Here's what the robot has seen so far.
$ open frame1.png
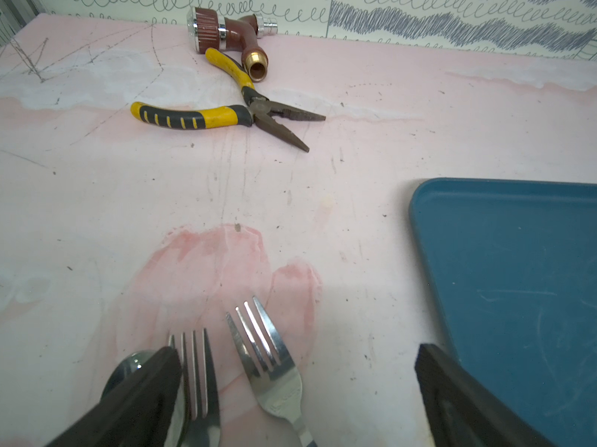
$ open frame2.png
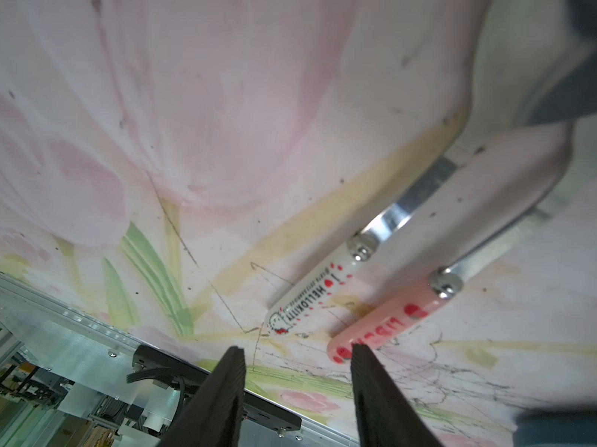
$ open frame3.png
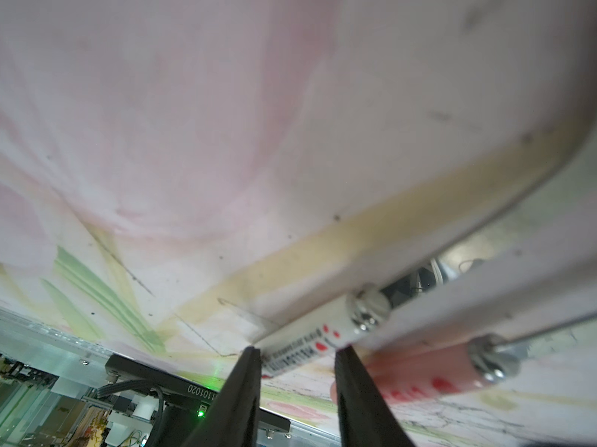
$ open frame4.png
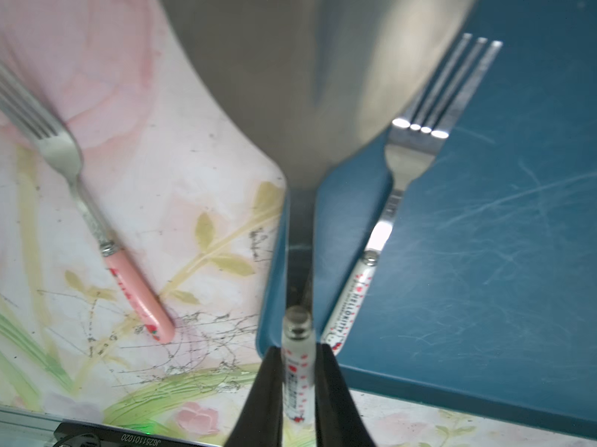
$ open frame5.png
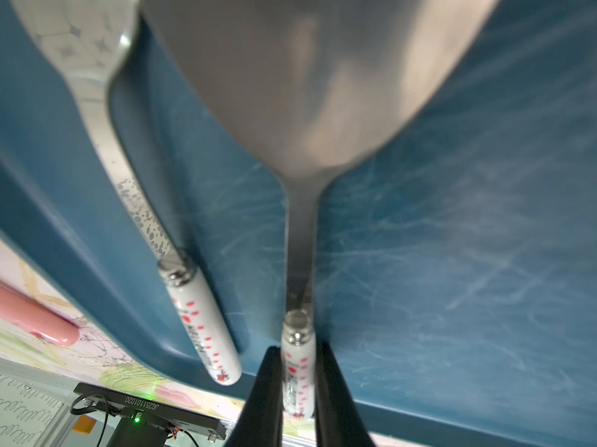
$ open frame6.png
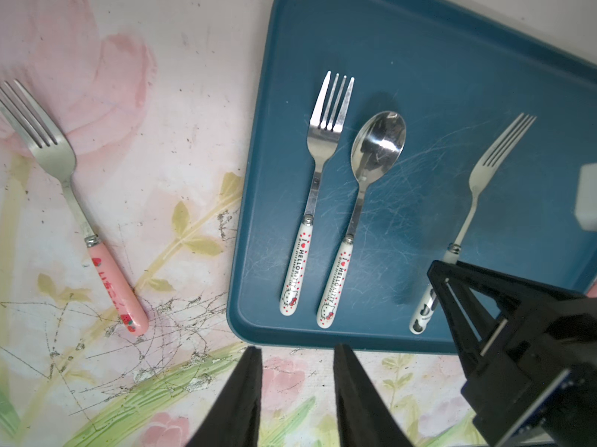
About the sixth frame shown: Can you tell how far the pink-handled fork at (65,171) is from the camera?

Approximately 0.167 m.

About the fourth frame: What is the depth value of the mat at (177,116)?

0.119 m or so.

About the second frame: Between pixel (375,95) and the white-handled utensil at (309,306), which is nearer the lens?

The nearer one is pixel (375,95).

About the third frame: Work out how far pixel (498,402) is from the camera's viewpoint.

0.097 m or so.

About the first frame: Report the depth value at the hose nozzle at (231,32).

The hose nozzle at (231,32) sits about 0.265 m away.

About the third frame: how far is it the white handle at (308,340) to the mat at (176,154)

That's roughly 0.055 m.

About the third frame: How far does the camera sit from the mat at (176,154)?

0.044 m, roughly.

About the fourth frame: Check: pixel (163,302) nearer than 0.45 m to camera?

yes

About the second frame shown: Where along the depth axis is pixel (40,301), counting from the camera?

The camera is 0.254 m from pixel (40,301).

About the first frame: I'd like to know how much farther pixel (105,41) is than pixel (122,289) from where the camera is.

by 0.141 m

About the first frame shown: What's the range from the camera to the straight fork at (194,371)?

Maybe 0.126 m.

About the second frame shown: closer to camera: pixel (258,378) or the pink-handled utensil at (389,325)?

The pink-handled utensil at (389,325) sits closer.

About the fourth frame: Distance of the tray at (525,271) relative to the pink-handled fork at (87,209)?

0.255 m

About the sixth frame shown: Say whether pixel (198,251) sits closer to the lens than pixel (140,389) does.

yes

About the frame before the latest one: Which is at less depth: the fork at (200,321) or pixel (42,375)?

The fork at (200,321) is closer.

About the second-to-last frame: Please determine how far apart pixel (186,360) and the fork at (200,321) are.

The distance is about 0.093 m.

